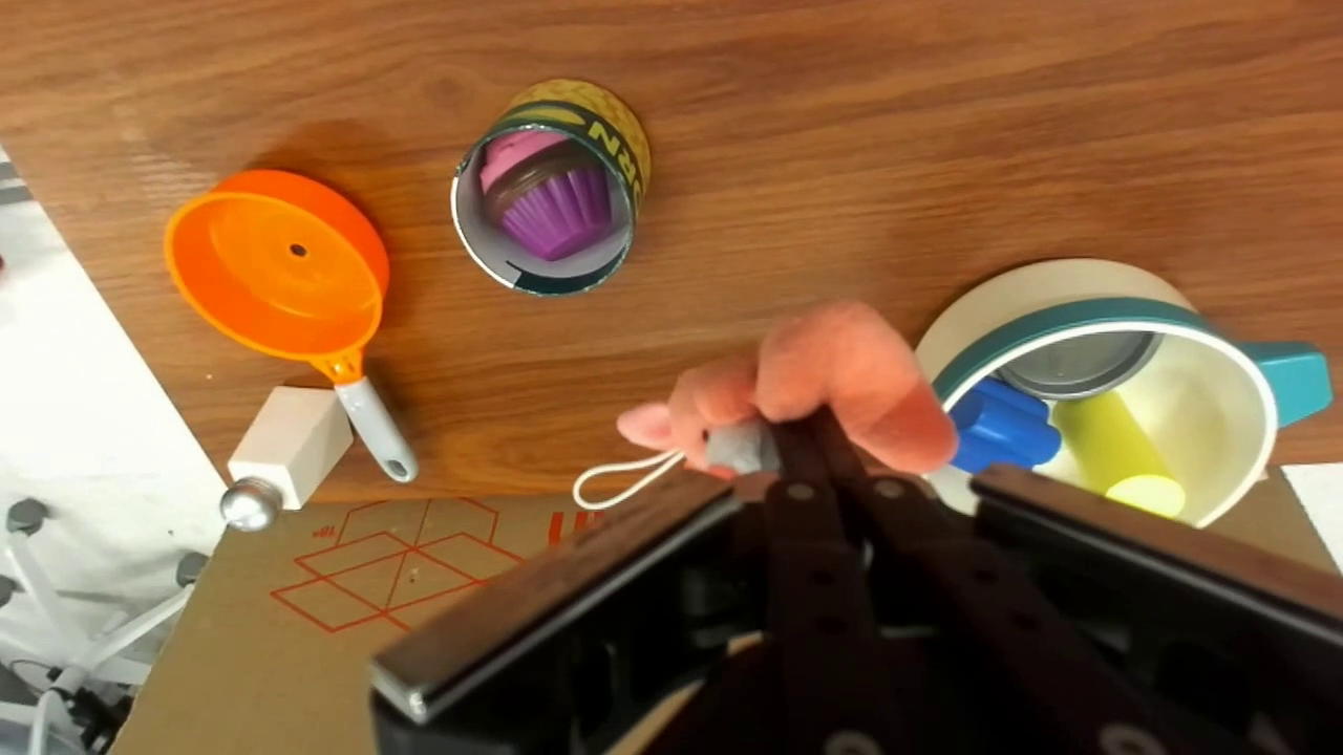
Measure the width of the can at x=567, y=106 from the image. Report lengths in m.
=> About 0.063m, judging by the image.
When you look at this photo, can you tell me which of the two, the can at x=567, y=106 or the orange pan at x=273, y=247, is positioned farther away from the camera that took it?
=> The orange pan is more distant.
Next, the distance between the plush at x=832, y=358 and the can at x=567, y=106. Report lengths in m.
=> Looks like 0.153m.
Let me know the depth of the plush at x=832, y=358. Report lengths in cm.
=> The plush at x=832, y=358 sits about 16.5cm away.
